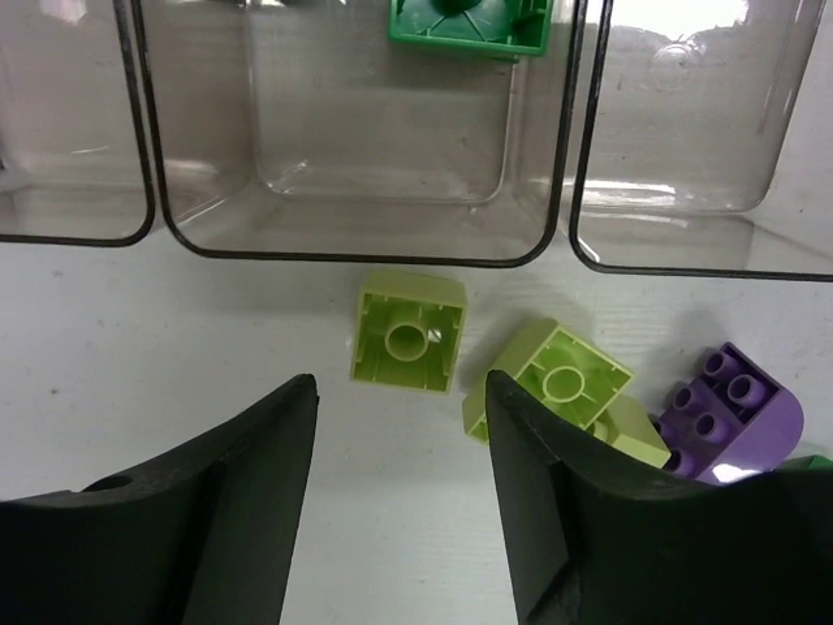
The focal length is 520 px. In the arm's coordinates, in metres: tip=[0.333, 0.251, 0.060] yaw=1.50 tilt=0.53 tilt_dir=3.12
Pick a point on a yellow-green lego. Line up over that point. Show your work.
Yellow-green lego: pixel (411, 313)
Going straight down, the gripper lands at: (403, 366)
Gap right in the picture ≈ 0.003 m
Gap up in the picture ≈ 0.017 m
Picture right, in the arm's axes = (cos(yaw), sin(yaw)) = (cos(1.50), sin(1.50)) = (0.071, 0.997)
Picture up, in the arm's axes = (-sin(yaw), cos(yaw)) = (-0.997, 0.071)
Move = gap right * picture right + gap up * picture up = 0.003 * (0.071, 0.997) + 0.017 * (-0.997, 0.071) = (-0.017, 0.004) m
Goal = tip + move = (0.333, 0.251) + (-0.017, 0.004) = (0.316, 0.255) m
Distance to move = sqrt((-0.017)^2 + 0.004^2) = 0.017 m
Lined up to begin with (within 0.02 m)? 0.017 < 0.02, so yes
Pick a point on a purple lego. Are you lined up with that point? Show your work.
Purple lego: pixel (730, 426)
Going straight down, the gripper lands at: (403, 366)
Gap right in the picture ≈ 0.102 m
Gap up in the picture ≈ -0.019 m
Picture right, in the arm's axes = (cos(yaw), sin(yaw)) = (cos(1.50), sin(1.50)) = (0.071, 0.997)
Picture up, in the arm's axes = (-sin(yaw), cos(yaw)) = (-0.997, 0.071)
Move = gap right * picture right + gap up * picture up = 0.102 * (0.071, 0.997) + (-0.019) * (-0.997, 0.071) = (0.026, 0.100) m
Goal = tip + move = (0.333, 0.251) + (0.026, 0.100) = (0.359, 0.351) m
Distance to move = sqrt(0.026^2 + 0.100^2) = 0.103 m
Lined up (within 0.02 m)? 0.103 >= 0.02, so no
